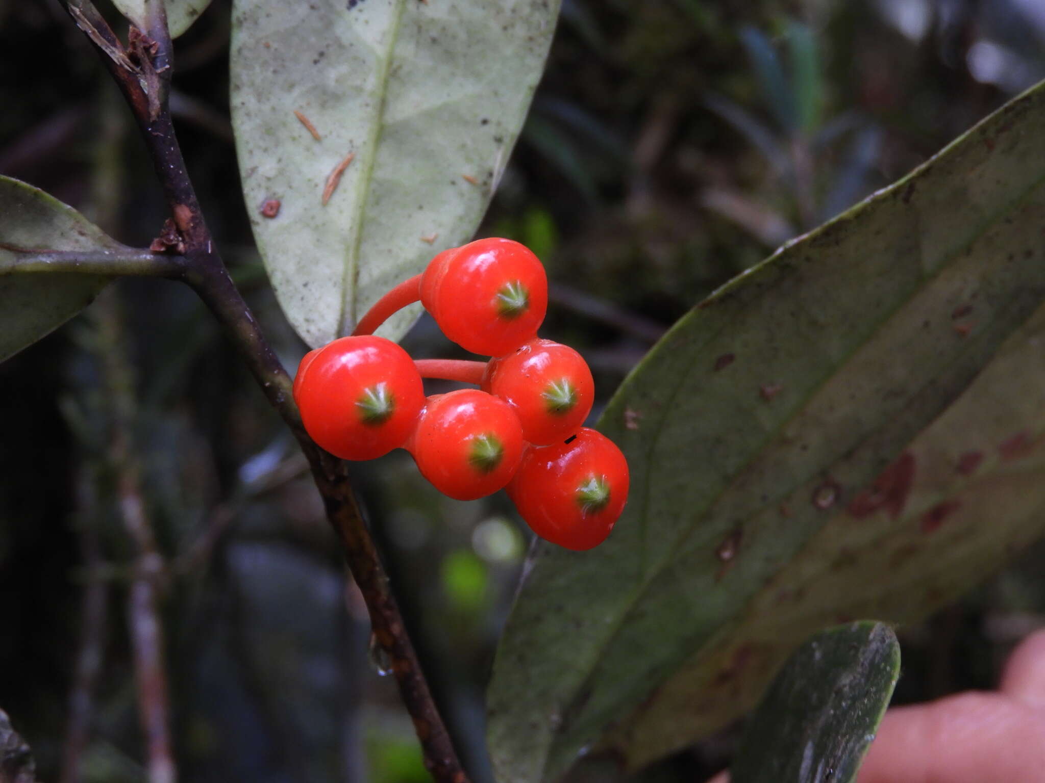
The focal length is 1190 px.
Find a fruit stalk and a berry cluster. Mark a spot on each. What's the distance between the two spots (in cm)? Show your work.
Fruit stalk: at (451, 370), depth ~ 9.2 cm
Berry cluster: at (485, 417), depth ~ 8.5 cm
Difference across the image ~ 0.4 cm
Depth difference = 9.2 - 8.5 = 0.7 cm
Straight-line distance = sqrt(difference across the image**2 + depth difference**2) = sqrt(0.4**2 + 0.7**2) = 0.8 cm
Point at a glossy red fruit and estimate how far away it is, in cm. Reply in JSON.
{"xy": [358, 396], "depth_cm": 8.4}
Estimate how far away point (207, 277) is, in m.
0.09
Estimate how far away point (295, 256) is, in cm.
10.0
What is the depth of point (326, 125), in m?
0.10
